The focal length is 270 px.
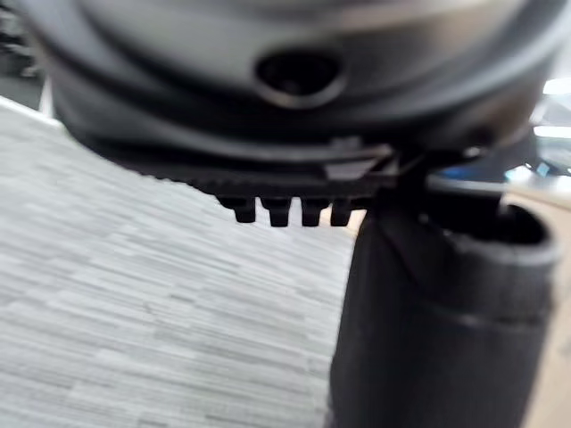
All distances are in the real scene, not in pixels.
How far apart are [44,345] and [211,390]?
45.4 cm

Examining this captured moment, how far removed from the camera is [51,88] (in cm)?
5.3

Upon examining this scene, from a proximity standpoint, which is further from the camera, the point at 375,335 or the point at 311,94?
the point at 375,335

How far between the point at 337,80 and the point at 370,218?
33mm

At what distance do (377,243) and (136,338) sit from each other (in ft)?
3.18

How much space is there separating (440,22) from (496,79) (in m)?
0.01

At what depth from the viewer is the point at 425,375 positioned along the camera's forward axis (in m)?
0.05

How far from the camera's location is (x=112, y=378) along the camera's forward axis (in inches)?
27.31

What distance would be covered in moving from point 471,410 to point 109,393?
2.852 ft

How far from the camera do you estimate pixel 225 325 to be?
1009mm

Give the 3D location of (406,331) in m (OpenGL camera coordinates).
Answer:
(0.023, -0.021, -0.056)

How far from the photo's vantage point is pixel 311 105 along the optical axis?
0.04 m

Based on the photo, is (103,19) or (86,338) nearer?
(103,19)

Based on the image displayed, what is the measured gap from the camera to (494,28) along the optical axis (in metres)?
0.04

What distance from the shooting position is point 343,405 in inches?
2.79

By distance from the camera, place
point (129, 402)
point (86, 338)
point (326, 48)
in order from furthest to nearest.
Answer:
point (86, 338) > point (129, 402) > point (326, 48)

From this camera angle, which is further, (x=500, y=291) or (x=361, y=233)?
(x=361, y=233)

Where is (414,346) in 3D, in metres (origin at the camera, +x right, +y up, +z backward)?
(0.024, -0.024, -0.055)

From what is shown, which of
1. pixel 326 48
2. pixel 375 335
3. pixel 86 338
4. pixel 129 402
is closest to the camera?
pixel 326 48

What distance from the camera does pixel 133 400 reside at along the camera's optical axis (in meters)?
0.67

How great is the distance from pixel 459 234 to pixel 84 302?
1.09m

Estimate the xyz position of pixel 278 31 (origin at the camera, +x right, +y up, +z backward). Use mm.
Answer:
(-3, 31, -41)

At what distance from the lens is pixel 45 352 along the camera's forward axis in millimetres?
678
